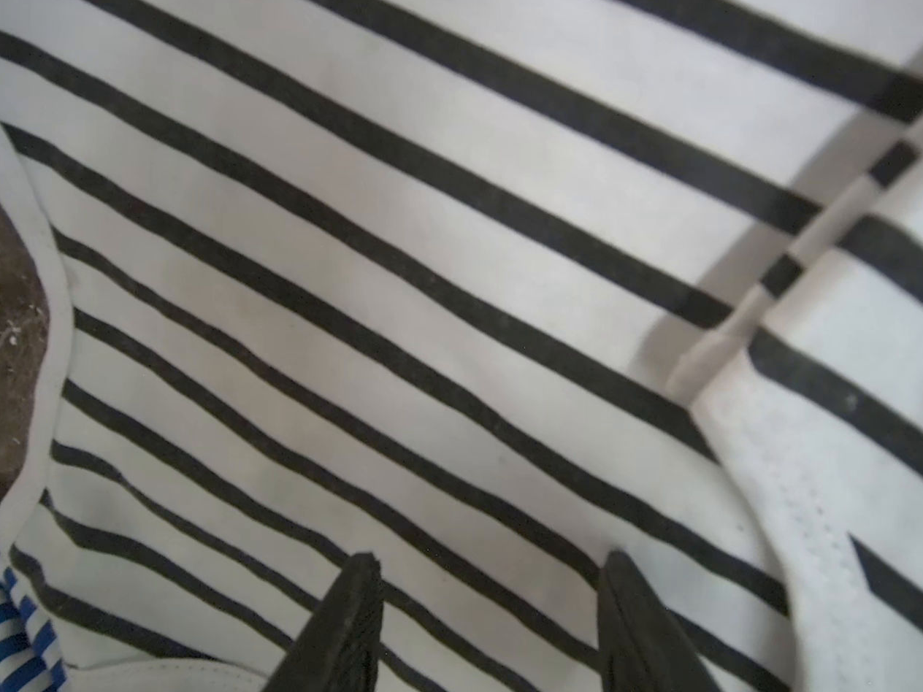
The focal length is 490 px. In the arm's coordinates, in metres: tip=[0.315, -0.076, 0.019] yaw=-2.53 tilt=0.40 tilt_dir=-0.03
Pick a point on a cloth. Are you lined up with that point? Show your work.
Cloth: at (401, 141)
Spot straight below the gripper: (505, 542)
Error right in the picture: about -0.018 m
Error up in the picture: about 0.076 m
Picture right, in the arm's axes = (cos(yaw), sin(yaw)) = (cos(-2.53), sin(-2.53)) = (-0.819, -0.574)
Picture up, in the arm's axes = (-sin(yaw), cos(yaw)) = (0.574, -0.819)
Move = error right * picture right + error up * picture up = -0.018 * (-0.819, -0.574) + 0.076 * (0.574, -0.819) = (0.058, -0.052) m
Goal = tip + move = (0.315, -0.076) + (0.058, -0.052) = (0.373, -0.128) m
Distance to move = sqrt(0.058^2 + (-0.052)^2) = 0.078 m
Lined up (within 0.02 m)? 0.078 >= 0.02, so no
